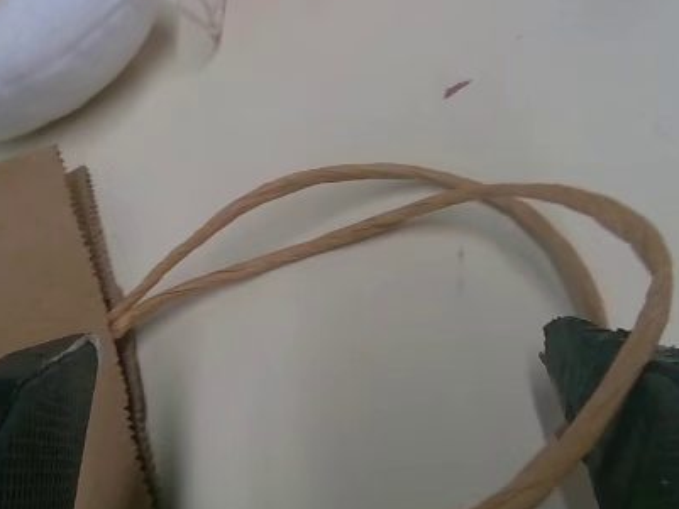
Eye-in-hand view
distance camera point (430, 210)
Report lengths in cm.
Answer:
14.0 centimeters
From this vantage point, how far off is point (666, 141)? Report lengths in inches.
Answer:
5.5 inches
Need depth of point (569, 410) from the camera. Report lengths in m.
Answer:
0.089 meters
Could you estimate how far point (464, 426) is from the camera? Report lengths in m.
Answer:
0.115 meters
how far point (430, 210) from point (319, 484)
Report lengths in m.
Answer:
0.060 meters
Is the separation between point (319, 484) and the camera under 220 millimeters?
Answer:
yes
